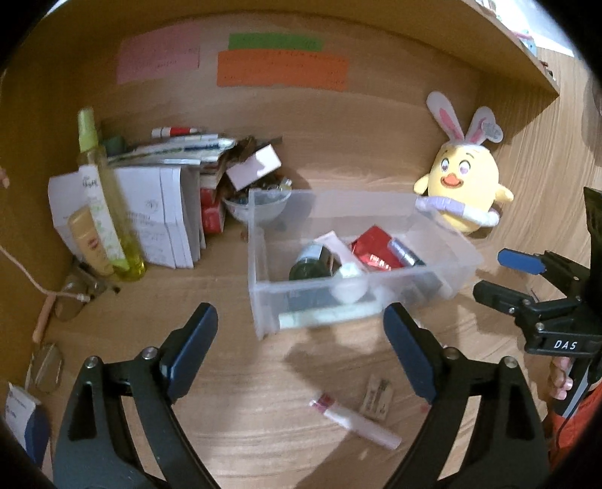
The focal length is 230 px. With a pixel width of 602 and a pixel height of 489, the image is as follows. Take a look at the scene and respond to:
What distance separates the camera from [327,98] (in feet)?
1.065

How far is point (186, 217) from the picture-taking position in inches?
9.42

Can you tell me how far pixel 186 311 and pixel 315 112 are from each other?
345mm

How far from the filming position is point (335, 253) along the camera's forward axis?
0.969 feet

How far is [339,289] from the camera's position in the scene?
0.179 m

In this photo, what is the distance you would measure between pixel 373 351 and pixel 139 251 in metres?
0.307

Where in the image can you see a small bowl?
[260,207]

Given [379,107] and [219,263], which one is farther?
[379,107]

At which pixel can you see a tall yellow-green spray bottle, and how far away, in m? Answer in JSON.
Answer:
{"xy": [109, 203], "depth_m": 0.186}

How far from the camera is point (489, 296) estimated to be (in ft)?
0.422

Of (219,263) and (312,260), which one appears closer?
(312,260)

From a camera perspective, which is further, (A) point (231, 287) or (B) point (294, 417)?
(A) point (231, 287)

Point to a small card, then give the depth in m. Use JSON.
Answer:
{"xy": [376, 399], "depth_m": 0.151}

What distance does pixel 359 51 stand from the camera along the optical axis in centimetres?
27.6

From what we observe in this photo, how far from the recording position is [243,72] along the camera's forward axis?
0.276 meters

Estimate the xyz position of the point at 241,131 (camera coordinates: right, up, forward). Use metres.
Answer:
(-0.095, 0.180, 0.334)

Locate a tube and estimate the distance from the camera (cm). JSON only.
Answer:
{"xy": [356, 421], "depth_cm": 13.3}

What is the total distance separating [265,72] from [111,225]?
30.2cm

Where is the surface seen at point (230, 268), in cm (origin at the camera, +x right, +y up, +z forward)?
(-8.9, -3.2, 28.1)

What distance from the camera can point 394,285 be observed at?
0.195 m

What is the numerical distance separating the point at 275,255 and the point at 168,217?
146 mm
